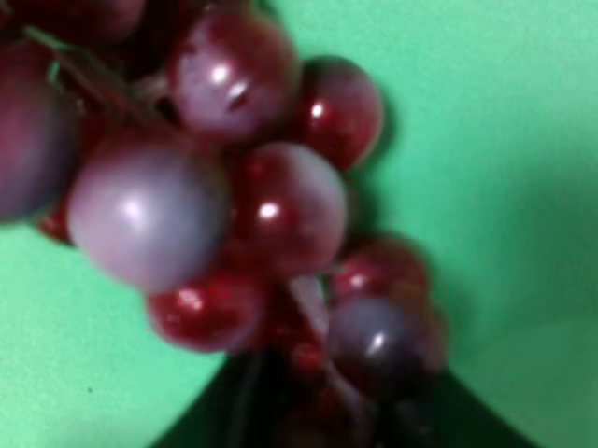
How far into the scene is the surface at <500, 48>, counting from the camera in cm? about 10.9 cm
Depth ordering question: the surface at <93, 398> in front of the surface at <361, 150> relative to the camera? no
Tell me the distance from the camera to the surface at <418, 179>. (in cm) about 11.6 cm
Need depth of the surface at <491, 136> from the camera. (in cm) about 11.4 cm
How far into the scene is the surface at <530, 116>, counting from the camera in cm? about 11.3 cm
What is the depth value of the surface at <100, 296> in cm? about 12.4 cm
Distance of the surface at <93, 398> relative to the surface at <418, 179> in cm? about 8.8 cm
